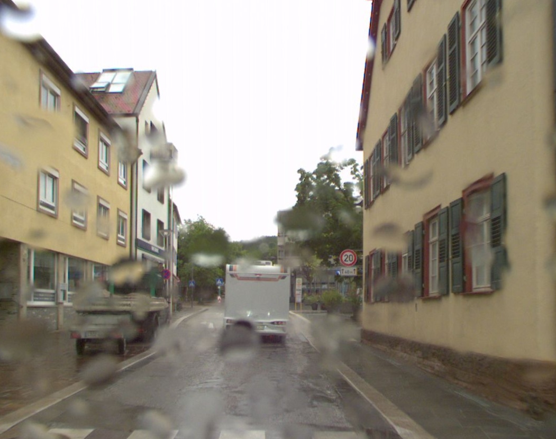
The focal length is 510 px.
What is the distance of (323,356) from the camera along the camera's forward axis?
1314 cm

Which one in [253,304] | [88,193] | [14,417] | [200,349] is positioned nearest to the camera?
[14,417]

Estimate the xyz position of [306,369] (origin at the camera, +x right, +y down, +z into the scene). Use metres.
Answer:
(0.59, 3.15, 10.52)

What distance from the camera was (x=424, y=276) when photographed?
10.6 meters

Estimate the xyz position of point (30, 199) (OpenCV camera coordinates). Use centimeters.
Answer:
(-880, -65, 1812)

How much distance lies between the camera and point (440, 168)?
9.91 m

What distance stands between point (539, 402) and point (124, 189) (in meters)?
26.7

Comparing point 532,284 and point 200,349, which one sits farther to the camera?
point 200,349

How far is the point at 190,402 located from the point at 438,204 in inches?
230

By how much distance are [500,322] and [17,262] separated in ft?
52.1

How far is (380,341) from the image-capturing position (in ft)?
46.7

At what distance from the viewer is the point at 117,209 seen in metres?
28.0

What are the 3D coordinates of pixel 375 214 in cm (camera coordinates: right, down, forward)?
(294, -7, 1589)

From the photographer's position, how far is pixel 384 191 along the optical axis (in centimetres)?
1463

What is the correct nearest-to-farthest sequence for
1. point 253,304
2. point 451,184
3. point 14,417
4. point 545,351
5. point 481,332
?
1. point 545,351
2. point 14,417
3. point 481,332
4. point 451,184
5. point 253,304

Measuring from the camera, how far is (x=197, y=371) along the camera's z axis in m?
9.92

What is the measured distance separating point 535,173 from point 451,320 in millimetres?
3308

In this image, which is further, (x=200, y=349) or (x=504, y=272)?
(x=200, y=349)

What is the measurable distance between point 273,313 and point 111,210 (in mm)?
13720

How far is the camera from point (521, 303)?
6471 mm

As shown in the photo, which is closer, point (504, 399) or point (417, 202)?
point (504, 399)

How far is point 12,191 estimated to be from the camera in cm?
1694

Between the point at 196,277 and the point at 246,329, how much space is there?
46.6 metres
